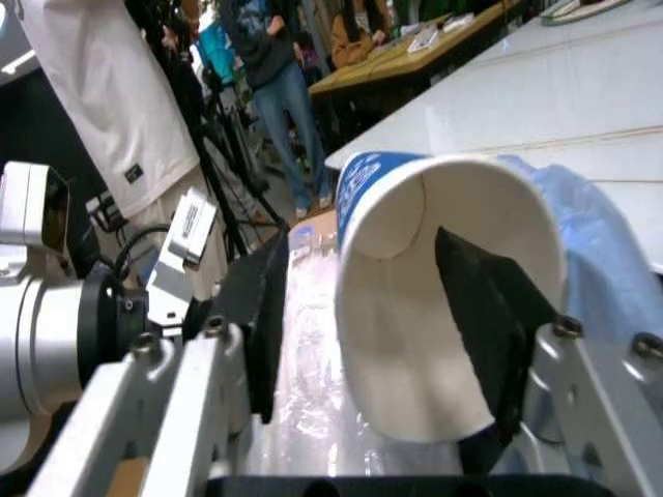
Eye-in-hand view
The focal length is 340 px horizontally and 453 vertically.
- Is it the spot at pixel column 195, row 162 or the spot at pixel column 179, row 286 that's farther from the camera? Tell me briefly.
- The spot at pixel column 195, row 162 is deeper.
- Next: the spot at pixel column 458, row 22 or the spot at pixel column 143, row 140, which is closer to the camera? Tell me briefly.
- the spot at pixel column 143, row 140
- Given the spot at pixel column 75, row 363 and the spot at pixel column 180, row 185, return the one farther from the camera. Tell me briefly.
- My answer is the spot at pixel column 180, row 185.
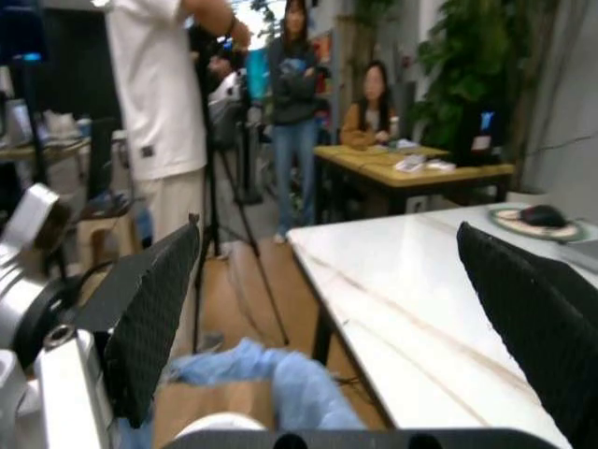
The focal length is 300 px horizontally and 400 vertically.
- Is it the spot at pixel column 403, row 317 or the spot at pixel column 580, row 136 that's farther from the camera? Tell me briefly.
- The spot at pixel column 580, row 136 is deeper.
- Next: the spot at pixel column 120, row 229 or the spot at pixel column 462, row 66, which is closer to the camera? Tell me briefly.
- the spot at pixel column 120, row 229
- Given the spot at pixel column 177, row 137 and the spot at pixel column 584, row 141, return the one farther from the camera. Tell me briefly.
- My answer is the spot at pixel column 584, row 141.
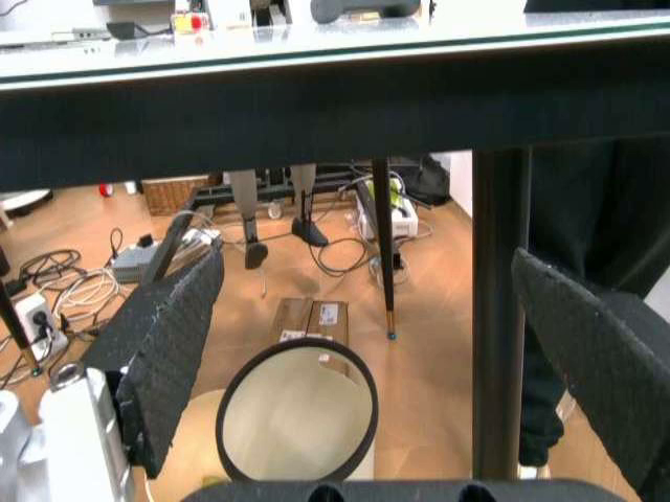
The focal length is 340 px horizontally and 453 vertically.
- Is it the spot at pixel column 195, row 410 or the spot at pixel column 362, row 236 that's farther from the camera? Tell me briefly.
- The spot at pixel column 362, row 236 is deeper.
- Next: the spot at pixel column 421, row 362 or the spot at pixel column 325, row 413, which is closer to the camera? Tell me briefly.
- the spot at pixel column 325, row 413
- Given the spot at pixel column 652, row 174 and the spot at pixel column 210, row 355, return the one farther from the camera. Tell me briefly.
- My answer is the spot at pixel column 210, row 355.
